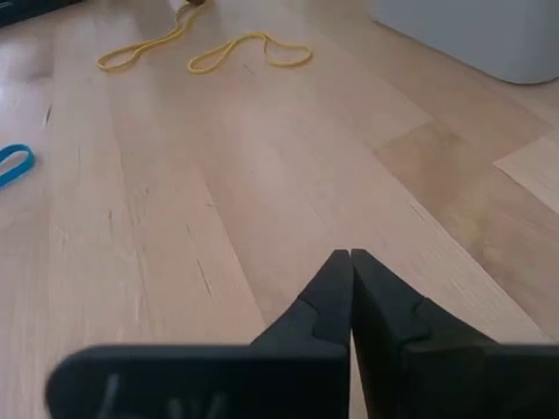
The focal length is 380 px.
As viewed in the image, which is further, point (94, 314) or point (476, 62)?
point (476, 62)

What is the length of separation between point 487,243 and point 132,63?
352 millimetres

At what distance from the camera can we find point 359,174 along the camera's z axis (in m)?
0.208

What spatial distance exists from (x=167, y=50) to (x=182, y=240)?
248 mm

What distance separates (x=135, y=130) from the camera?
29.0cm

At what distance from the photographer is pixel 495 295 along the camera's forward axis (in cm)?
14.5

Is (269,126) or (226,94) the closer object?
(269,126)

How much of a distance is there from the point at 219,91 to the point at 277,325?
26.9 centimetres

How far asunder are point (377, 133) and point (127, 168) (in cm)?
16.5

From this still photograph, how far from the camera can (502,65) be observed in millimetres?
221

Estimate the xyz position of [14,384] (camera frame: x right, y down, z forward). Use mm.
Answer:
(-113, 75, 171)

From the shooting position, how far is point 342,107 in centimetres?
25.3

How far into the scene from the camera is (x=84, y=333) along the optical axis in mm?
181

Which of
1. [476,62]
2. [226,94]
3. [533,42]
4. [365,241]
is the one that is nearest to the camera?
[365,241]

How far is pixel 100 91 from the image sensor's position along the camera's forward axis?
0.348 meters

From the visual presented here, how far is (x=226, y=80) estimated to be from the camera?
31.1 cm

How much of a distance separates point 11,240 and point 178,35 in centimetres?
25.8

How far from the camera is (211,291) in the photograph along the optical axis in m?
0.180

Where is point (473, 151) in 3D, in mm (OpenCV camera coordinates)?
(107, -32, 199)

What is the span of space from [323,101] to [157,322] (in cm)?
17.6

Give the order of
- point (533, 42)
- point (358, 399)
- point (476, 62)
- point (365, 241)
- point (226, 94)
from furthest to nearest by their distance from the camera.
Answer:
point (226, 94), point (476, 62), point (533, 42), point (365, 241), point (358, 399)

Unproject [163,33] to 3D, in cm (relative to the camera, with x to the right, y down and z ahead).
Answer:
(-12.1, -18.6, 40.8)

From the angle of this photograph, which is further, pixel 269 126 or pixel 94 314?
pixel 269 126
